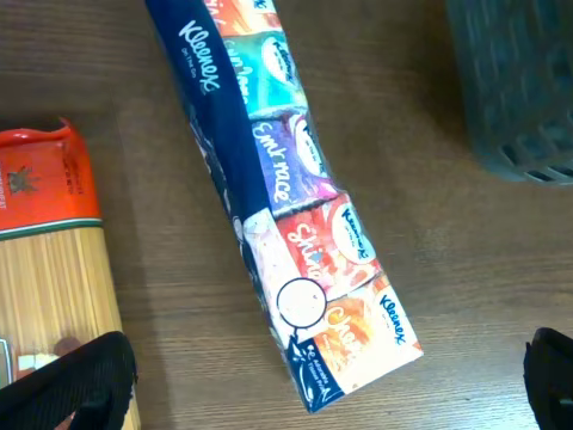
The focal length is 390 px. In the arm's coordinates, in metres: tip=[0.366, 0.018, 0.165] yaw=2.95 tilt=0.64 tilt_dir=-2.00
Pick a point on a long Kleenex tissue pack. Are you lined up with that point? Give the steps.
Long Kleenex tissue pack: pixel (339, 323)
Where the gripper would land if lowered vertically: (298, 314)
Offset right in the picture ≈ 0.022 m
Offset up in the picture ≈ -0.005 m
Picture right, in the arm's axes = (cos(yaw), sin(yaw)) = (cos(2.95), sin(2.95)) = (-0.982, 0.190)
Picture up, in the arm's axes = (-sin(yaw), cos(yaw)) = (-0.190, -0.982)
Move = offset right × picture right + offset up × picture up = 0.022 × (-0.982, 0.190) + (-0.005) × (-0.190, -0.982) = (-0.021, 0.009) m
Target = tip + move = (0.366, 0.018) + (-0.021, 0.009) = (0.345, 0.027) m
Length of the move = √((-0.021)² + 0.009²) = 0.023 m
Lined up (within 0.02 m)? 0.023 ≥ 0.02, so no
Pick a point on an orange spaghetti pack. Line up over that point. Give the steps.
Orange spaghetti pack: pixel (36, 306)
Where the gripper would land if lowered vertically: (298, 314)
Offset right in the picture ≈ -0.142 m
Offset up in the picture ≈ 0.001 m
Picture right, in the arm's axes = (cos(yaw), sin(yaw)) = (cos(2.95), sin(2.95)) = (-0.982, 0.190)
Picture up, in the arm's axes = (-sin(yaw), cos(yaw)) = (-0.190, -0.982)
Move = offset right × picture right + offset up × picture up = -0.142 × (-0.982, 0.190) + 0.001 × (-0.190, -0.982) = (0.139, -0.028) m
Target = tip + move = (0.366, 0.018) + (0.139, -0.028) = (0.505, -0.010) m
Length of the move = √(0.139² + (-0.028)²) = 0.142 m
Lined up to begin with (within 0.02 m)? 0.142 ≥ 0.02, so no
